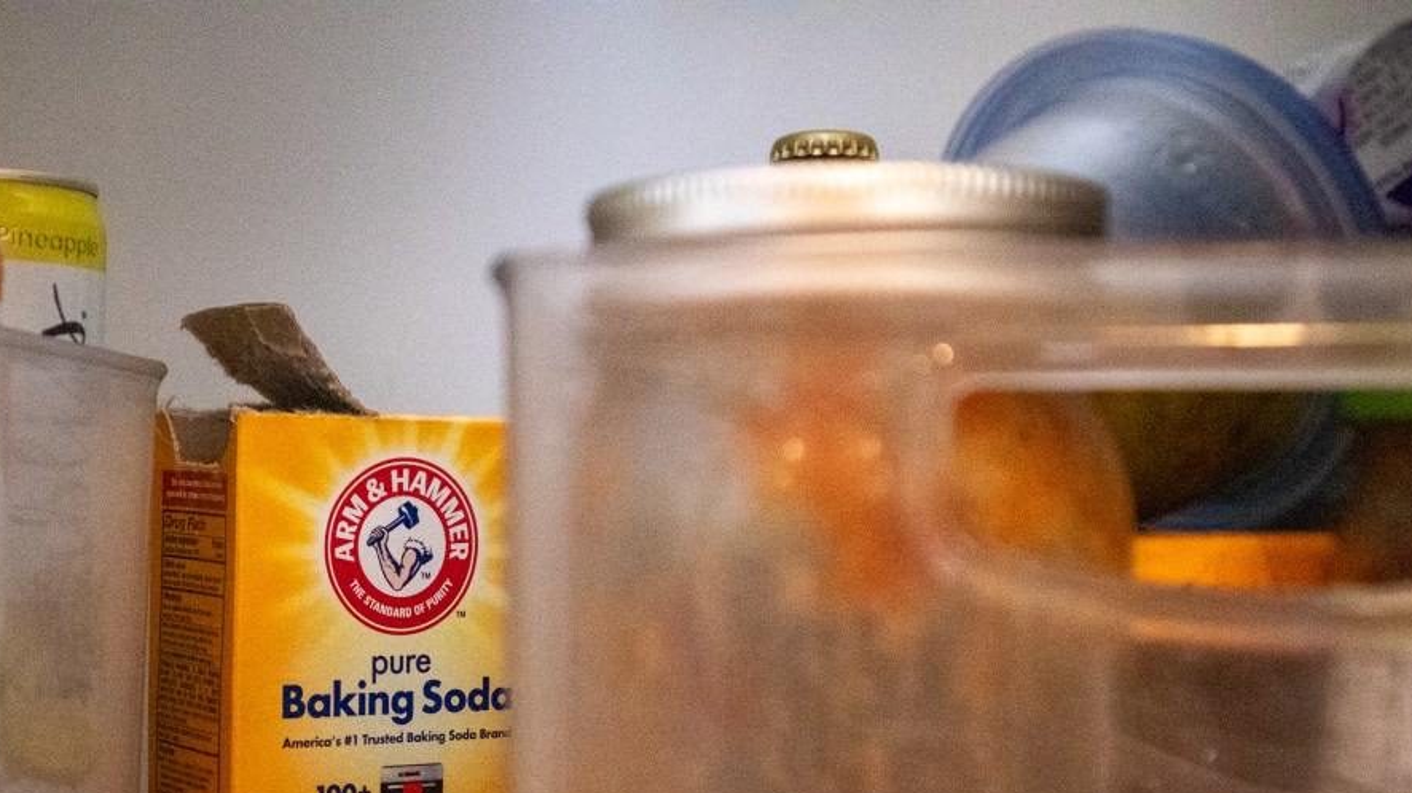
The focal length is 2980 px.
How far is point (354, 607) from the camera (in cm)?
74.9
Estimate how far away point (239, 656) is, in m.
0.738
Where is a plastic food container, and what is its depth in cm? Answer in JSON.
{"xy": [1189, 190], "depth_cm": 61.1}
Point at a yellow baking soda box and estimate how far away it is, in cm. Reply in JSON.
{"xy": [327, 655], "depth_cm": 74.8}
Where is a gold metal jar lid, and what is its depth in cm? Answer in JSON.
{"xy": [847, 196], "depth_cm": 48.6}
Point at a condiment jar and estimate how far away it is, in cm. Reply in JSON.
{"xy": [827, 679], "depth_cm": 47.8}
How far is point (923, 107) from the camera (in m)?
0.790
